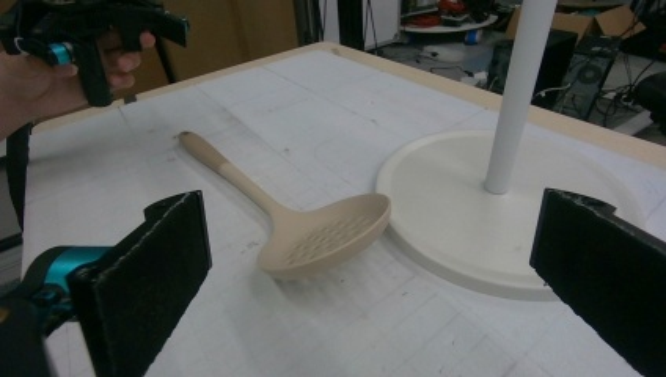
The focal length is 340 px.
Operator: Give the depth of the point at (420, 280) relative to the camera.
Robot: From the viewpoint of this photo, the point at (420, 280) is 24.1 centimetres away.
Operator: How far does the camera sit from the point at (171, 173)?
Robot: The point at (171, 173) lies at roughly 37.9 centimetres from the camera.
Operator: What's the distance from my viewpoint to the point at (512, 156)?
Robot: The z-distance from the camera to the point at (512, 156) is 26.7 centimetres.
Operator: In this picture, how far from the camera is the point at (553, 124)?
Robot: The z-distance from the camera to the point at (553, 124) is 39.5 centimetres.
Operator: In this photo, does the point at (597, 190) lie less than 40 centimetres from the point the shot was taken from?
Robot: Yes
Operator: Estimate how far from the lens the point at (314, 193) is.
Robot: The range from the camera to the point at (314, 193) is 32.7 centimetres.
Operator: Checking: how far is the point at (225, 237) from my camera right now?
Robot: In camera coordinates, the point at (225, 237) has a depth of 29.2 centimetres.
